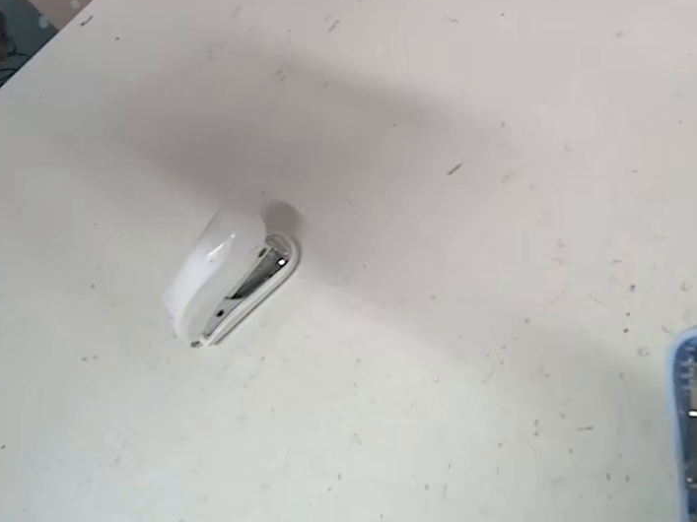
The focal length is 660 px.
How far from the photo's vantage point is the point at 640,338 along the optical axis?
0.23 meters

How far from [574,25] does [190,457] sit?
0.26m

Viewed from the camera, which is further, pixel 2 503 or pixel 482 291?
pixel 2 503

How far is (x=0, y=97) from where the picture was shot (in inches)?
22.95

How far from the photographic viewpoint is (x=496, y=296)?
0.27m

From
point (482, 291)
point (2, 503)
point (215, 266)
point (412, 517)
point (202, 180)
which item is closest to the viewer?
point (412, 517)

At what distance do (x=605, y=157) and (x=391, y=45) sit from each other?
0.524ft

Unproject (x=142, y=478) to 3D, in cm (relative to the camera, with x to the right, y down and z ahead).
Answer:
(-8.3, 8.5, 32.0)

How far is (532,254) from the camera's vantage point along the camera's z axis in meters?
0.27

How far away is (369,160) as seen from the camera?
348mm

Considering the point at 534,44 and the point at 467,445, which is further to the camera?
the point at 534,44

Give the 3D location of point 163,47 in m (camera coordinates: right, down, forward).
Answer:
(-0.131, -0.149, 0.510)

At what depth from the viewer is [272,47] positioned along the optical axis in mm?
442

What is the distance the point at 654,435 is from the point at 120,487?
0.744 feet

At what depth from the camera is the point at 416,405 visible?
26.8cm

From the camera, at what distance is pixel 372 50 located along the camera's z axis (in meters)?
0.39

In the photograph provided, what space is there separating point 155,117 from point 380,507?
30.2 cm

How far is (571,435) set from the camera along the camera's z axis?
232mm

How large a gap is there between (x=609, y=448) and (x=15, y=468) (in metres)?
0.28

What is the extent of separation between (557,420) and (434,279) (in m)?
0.08

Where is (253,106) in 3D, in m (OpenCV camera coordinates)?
(-0.054, -0.090, 0.420)

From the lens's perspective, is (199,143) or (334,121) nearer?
(334,121)

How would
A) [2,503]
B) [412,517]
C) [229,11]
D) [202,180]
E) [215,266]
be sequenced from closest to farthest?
[412,517], [215,266], [2,503], [202,180], [229,11]
